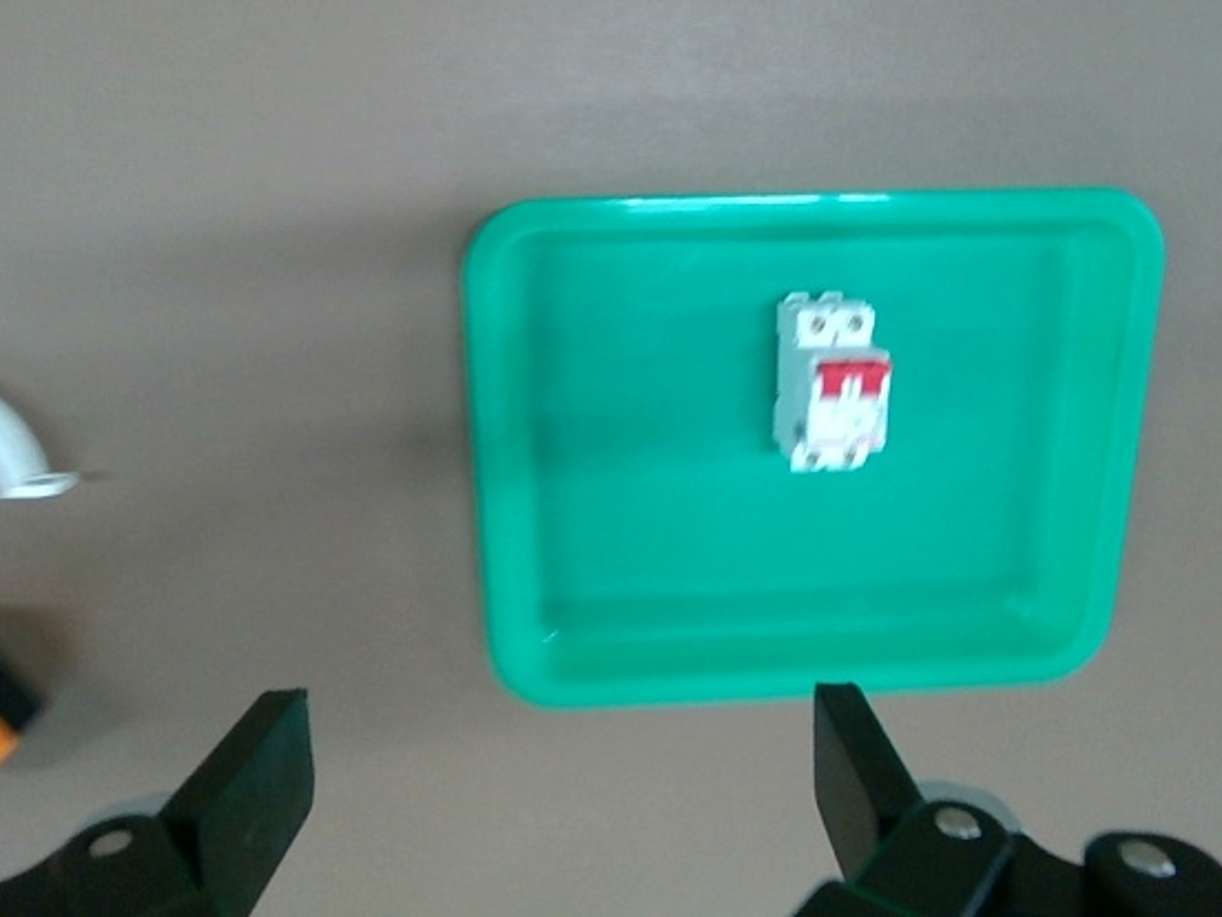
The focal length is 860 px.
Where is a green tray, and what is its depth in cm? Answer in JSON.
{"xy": [567, 585], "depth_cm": 46.9}
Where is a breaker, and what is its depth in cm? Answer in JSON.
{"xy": [829, 382], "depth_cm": 37.5}
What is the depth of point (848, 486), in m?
0.46
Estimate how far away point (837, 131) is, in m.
0.41
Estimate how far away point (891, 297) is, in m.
0.44
